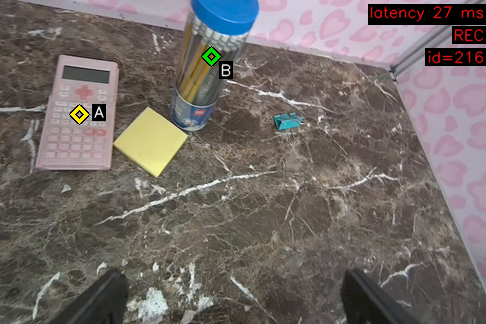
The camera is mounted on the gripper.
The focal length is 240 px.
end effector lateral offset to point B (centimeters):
left: 2.4
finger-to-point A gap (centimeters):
32.4
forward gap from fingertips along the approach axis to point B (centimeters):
20.5
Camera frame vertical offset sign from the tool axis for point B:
up
